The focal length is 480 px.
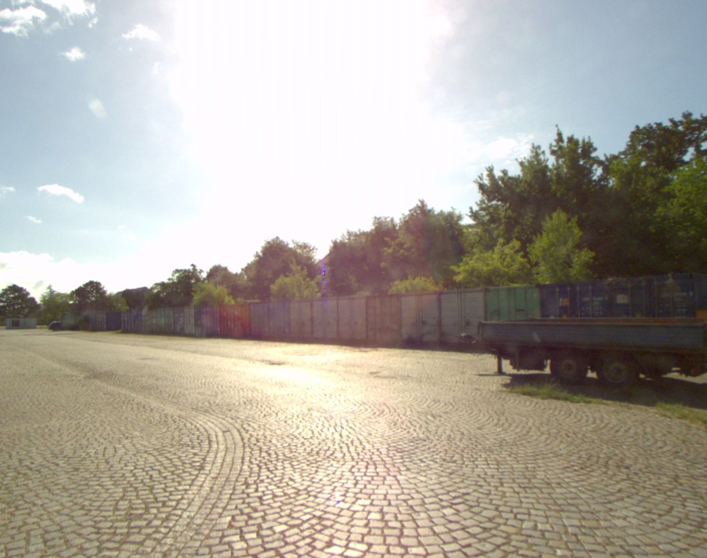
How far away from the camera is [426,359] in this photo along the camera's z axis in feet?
57.7

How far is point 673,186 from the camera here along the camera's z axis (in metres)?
36.9

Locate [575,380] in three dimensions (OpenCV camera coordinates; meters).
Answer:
(4.74, 2.21, 10.49)

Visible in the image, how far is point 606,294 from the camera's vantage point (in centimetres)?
1724

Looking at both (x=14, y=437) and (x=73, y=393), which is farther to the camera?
(x=73, y=393)

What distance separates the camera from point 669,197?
139ft

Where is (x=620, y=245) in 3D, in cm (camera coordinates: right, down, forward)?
(1767, -209, 3353)

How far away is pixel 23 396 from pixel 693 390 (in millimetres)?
14640

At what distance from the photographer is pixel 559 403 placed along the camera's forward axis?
893cm

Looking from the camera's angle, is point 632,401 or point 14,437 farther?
point 632,401

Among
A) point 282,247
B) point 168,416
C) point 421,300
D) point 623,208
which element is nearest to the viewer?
point 168,416

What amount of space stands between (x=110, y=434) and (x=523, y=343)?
28.6 feet

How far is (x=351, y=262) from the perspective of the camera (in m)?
58.4

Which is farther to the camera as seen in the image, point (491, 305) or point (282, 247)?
point (282, 247)

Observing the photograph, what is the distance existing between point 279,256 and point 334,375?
5612 cm

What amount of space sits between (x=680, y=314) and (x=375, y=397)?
11398 mm

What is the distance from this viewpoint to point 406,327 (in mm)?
24081

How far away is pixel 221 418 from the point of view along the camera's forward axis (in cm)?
804

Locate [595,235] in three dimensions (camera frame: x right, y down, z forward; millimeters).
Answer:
(17274, -2972, 36114)

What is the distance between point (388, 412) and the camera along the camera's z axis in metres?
8.17

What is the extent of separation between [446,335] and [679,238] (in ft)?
82.0

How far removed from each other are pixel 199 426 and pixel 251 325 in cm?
2843

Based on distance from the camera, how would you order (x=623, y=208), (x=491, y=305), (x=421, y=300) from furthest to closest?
1. (x=623, y=208)
2. (x=421, y=300)
3. (x=491, y=305)
